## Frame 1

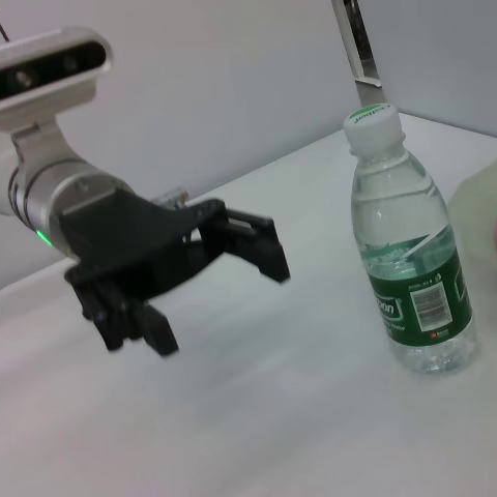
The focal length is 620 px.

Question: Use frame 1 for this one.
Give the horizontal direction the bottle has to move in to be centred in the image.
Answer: left

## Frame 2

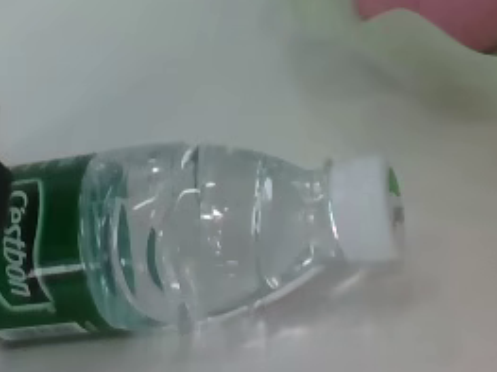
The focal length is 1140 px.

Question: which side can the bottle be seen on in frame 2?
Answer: left

